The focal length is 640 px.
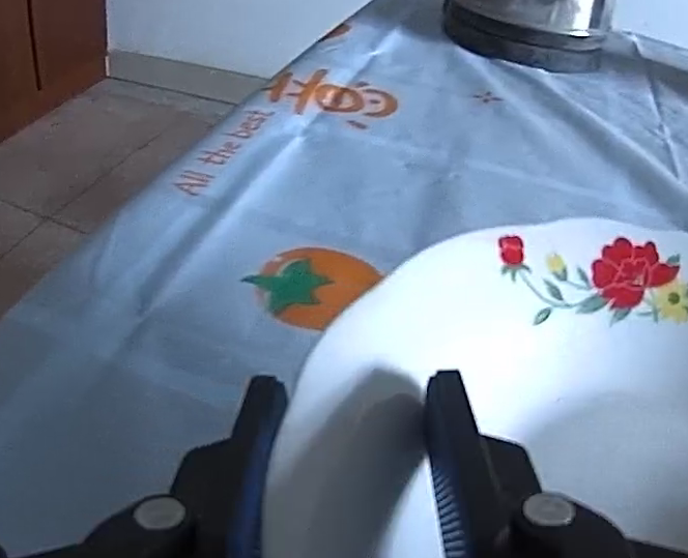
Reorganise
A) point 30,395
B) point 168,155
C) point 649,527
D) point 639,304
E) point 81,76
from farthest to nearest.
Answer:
point 81,76 > point 168,155 > point 30,395 > point 639,304 > point 649,527

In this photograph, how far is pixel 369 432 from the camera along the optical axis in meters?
0.118

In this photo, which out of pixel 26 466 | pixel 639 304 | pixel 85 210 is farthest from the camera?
pixel 85 210

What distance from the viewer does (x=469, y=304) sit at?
5.75 inches

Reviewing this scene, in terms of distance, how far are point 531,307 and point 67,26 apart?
2.298 metres

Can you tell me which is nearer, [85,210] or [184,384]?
[184,384]

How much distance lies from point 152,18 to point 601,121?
2.097m

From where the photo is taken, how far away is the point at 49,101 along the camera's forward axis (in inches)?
80.36

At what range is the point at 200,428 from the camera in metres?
0.205

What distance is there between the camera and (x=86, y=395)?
208 millimetres

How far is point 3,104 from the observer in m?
1.830

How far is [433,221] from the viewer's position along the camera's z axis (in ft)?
1.023

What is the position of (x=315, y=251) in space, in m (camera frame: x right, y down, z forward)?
(-0.013, -0.012, 0.285)

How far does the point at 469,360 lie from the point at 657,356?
5.8 cm

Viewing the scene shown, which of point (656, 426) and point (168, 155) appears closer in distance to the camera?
point (656, 426)

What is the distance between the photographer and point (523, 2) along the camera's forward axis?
1.610ft

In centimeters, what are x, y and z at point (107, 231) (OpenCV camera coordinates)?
(-11.0, -2.1, 27.9)

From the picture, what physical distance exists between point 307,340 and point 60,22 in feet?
7.128

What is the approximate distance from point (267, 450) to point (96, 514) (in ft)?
0.340

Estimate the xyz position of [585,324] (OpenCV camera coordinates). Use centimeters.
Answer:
(6.3, 1.3, 15.6)

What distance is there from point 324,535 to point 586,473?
7.1 centimetres

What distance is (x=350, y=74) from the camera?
450mm

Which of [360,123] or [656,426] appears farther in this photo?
[360,123]
